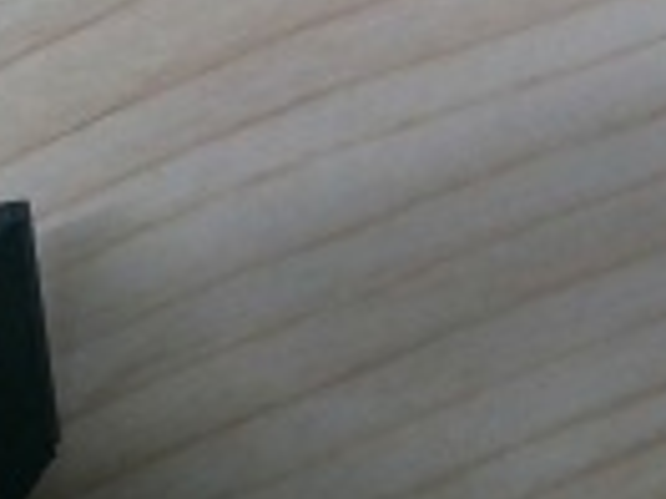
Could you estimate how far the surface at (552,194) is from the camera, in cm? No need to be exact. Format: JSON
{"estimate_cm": 12}
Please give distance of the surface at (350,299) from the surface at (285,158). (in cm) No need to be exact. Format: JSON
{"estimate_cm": 2}
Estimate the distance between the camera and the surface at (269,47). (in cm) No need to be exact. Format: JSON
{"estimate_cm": 13}
